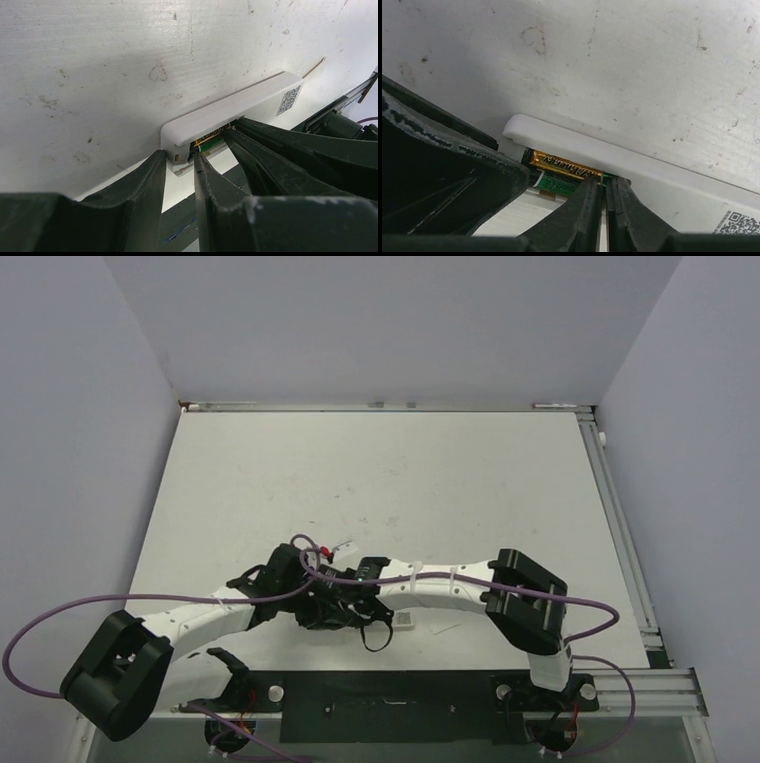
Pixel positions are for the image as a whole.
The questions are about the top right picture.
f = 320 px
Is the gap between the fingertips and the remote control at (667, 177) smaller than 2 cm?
no
